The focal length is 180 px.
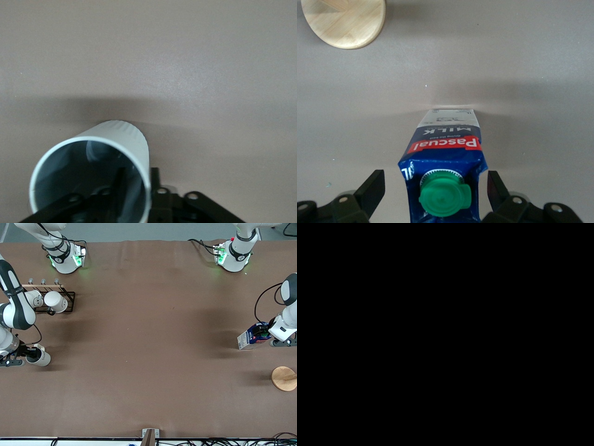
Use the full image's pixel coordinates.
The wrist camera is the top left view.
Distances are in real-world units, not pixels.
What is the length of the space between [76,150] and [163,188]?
103mm

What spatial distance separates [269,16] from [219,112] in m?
0.12

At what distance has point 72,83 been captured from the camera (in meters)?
0.20

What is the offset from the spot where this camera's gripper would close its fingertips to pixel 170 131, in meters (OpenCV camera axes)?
(0.035, -0.037, 0.047)

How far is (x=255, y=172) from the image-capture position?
0.22 m

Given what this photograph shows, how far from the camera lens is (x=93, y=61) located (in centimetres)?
20.1

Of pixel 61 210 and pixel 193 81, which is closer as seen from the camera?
pixel 61 210

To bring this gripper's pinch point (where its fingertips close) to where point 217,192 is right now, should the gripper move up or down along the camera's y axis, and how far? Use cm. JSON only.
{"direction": "down", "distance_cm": 3.9}

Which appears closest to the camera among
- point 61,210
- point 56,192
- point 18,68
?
point 61,210

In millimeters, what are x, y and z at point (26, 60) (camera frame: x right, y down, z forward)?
(-139, -59, 200)

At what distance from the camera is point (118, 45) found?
20.0 centimetres

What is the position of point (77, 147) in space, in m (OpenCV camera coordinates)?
(-0.074, 0.036, 0.183)

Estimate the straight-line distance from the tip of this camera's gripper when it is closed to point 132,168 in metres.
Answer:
0.04

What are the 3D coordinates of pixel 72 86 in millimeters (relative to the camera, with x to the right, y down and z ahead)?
(-87, -29, 204)

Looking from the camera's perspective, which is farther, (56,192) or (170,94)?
(170,94)

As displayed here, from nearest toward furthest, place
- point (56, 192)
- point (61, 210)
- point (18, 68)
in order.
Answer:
point (61, 210), point (56, 192), point (18, 68)

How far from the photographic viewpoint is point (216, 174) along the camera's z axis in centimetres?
21.7

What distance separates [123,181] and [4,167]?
0.557ft

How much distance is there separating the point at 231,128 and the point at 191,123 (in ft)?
0.16

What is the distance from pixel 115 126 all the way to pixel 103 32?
108 mm

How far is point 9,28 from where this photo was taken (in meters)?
0.20

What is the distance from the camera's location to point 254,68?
0.20 metres

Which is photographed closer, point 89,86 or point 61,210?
point 61,210

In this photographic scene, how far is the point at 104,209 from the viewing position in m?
0.09

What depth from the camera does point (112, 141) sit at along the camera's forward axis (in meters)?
0.12

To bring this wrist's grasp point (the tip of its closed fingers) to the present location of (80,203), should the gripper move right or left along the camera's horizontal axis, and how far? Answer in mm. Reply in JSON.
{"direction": "left", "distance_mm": 30}

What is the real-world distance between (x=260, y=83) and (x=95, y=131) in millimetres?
189
